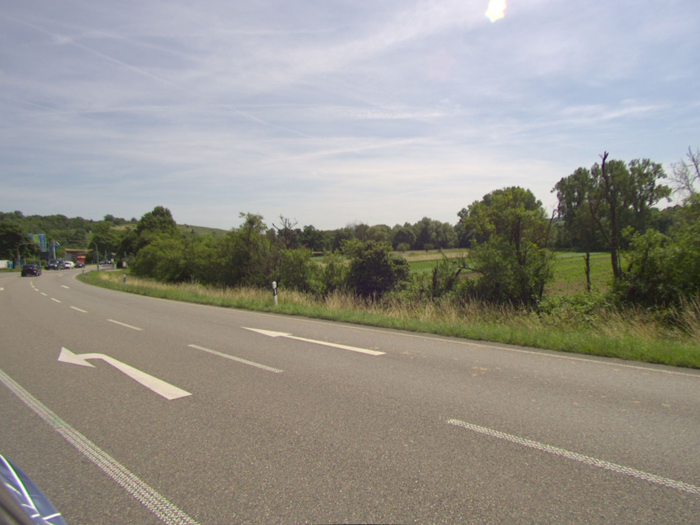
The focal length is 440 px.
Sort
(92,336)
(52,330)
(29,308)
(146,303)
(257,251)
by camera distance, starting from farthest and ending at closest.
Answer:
(257,251) → (146,303) → (29,308) → (52,330) → (92,336)

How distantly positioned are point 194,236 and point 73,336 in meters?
37.3

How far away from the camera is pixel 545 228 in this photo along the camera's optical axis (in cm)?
1484

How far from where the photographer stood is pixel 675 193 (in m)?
14.0

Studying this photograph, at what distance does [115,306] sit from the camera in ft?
59.7

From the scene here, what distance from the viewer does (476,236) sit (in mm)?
18473

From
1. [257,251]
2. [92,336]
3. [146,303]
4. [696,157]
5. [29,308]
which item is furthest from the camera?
[257,251]

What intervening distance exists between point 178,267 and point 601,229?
35.9 metres

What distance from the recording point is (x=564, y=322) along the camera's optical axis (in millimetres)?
11756

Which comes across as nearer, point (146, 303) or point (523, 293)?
point (523, 293)

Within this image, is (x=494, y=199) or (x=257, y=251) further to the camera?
(x=257, y=251)

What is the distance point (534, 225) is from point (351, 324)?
818cm

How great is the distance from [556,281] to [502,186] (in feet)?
15.2

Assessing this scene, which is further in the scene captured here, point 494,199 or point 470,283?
point 470,283

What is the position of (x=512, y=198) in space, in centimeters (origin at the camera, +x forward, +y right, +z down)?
(1556, 587, -223)

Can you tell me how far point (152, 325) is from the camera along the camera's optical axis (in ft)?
38.3

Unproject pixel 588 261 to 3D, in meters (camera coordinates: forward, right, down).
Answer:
(16.24, 9.03, -0.02)

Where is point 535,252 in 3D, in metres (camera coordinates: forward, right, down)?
(15.51, 6.67, -0.35)

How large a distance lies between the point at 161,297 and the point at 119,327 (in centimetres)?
1145

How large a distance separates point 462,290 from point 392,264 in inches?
131

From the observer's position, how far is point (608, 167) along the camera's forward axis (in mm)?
14690

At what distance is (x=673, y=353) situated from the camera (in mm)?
6505

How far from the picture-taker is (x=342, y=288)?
73.7 ft
